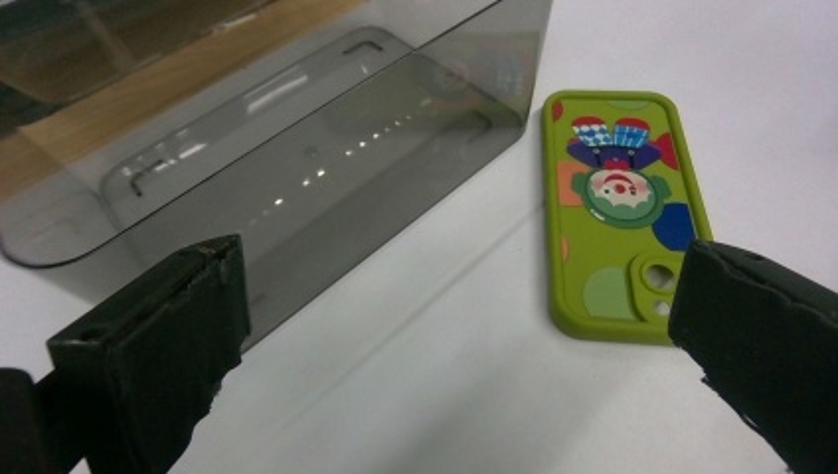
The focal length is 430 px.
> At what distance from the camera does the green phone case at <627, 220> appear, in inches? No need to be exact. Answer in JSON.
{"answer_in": 8}
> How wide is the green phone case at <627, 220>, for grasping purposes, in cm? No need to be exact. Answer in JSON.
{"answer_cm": 8}
